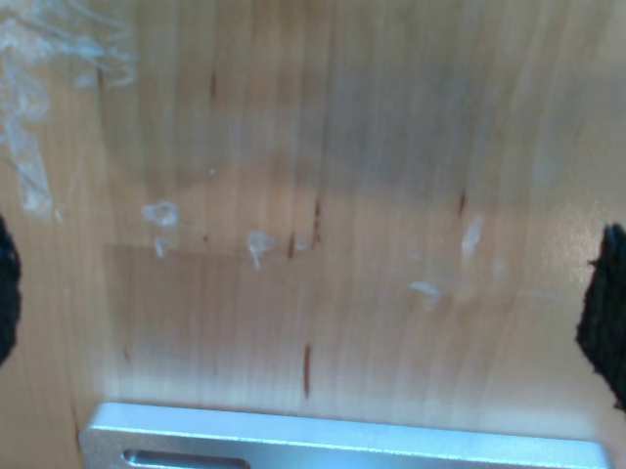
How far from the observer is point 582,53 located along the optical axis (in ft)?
0.324

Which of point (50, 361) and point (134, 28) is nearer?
point (134, 28)

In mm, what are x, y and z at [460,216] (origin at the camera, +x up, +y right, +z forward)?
(3, 27, 115)

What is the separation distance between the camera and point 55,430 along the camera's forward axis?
0.151 m

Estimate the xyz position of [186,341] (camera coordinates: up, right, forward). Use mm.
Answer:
(-25, -30, 135)

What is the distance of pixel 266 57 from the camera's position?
4.03 inches

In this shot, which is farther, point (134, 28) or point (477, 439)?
point (477, 439)

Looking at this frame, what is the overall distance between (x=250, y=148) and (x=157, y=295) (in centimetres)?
4.1

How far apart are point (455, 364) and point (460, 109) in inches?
2.30

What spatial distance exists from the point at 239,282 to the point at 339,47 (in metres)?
0.053

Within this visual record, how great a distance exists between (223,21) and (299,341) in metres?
0.069

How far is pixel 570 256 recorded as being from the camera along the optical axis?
0.118m

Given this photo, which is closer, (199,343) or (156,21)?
(156,21)

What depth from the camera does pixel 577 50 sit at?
99 mm

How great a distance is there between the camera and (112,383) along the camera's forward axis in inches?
5.59

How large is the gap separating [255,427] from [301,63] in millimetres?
85

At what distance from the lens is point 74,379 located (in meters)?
0.142

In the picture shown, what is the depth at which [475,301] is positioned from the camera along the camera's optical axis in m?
0.124

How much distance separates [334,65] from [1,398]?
115 millimetres

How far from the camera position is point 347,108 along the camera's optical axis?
0.106m

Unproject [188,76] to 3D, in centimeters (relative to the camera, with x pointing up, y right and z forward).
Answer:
(2.7, -2.3, 10.5)
